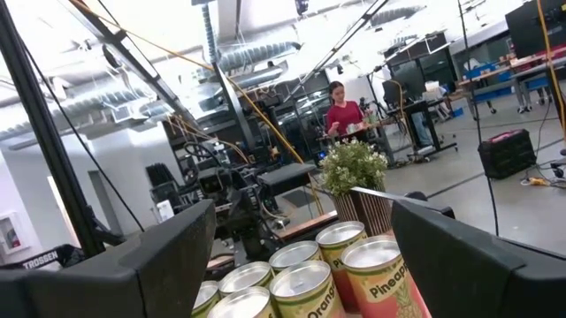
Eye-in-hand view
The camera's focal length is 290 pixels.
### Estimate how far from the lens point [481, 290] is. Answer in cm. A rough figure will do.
Depth: 7cm.

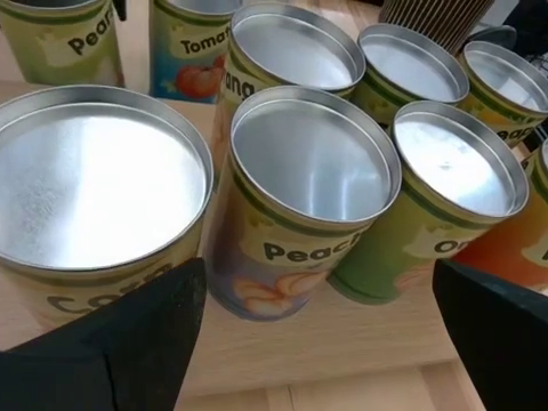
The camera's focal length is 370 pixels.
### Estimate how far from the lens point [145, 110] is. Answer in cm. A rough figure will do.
Depth: 13cm.

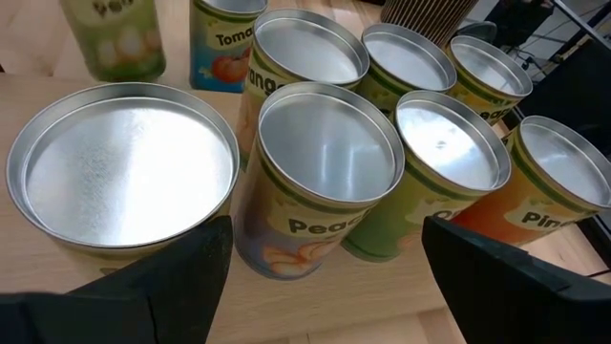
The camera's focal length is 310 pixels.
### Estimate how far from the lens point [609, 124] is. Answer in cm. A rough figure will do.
Depth: 169cm.

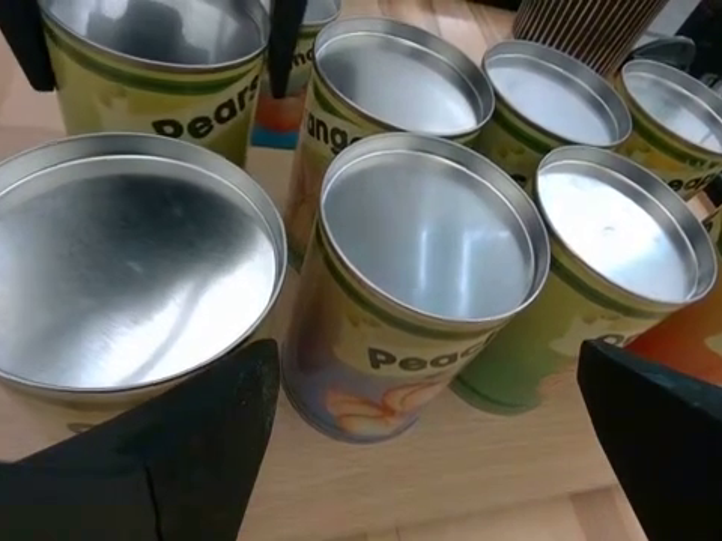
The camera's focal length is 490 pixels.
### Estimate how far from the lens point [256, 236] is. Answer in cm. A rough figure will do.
Depth: 12cm.

